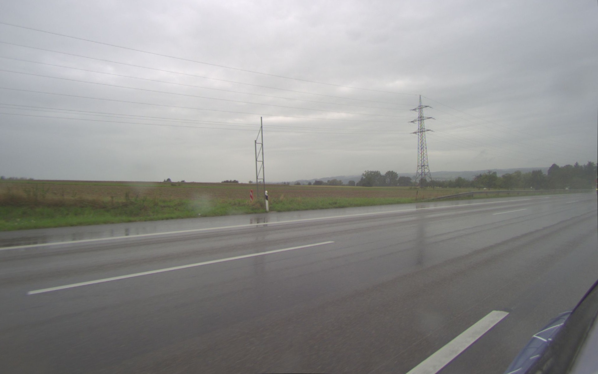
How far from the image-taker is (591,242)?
311 inches

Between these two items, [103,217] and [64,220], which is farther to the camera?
[103,217]

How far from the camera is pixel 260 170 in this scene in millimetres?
17802

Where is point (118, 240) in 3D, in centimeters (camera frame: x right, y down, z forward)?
(-451, 141, 791)

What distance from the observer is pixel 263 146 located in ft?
58.6

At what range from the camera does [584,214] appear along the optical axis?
15108 mm

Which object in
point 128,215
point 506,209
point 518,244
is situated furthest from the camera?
point 506,209

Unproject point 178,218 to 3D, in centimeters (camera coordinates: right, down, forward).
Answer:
(-480, 141, 1276)

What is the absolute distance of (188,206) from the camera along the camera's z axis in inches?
617

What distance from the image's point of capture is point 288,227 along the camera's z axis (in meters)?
10.3

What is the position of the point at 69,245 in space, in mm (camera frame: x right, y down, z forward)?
(-5121, 1365, 7037)

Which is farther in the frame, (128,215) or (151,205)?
(151,205)

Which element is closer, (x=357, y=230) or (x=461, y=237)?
(x=461, y=237)

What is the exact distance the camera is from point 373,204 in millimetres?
21625

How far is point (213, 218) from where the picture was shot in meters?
13.0

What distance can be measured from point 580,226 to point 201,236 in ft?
42.3

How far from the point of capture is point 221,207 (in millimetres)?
16089

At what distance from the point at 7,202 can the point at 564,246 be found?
60.2 feet

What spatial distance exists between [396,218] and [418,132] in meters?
11.7

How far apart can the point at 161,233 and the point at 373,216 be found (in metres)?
8.86

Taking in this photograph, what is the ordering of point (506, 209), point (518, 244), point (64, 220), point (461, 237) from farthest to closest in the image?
point (506, 209), point (64, 220), point (461, 237), point (518, 244)

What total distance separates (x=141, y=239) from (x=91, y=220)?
483cm

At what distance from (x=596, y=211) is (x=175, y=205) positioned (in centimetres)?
2283
